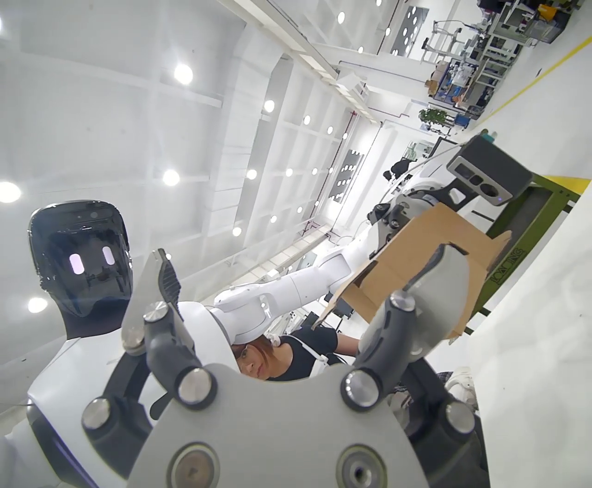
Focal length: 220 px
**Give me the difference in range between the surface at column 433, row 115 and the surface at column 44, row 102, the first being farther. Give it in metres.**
2.21

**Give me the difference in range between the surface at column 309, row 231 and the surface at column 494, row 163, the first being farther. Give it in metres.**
7.58

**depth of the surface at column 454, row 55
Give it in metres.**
3.74

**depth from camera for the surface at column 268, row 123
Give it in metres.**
4.81

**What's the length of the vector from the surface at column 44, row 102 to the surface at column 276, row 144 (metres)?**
3.93

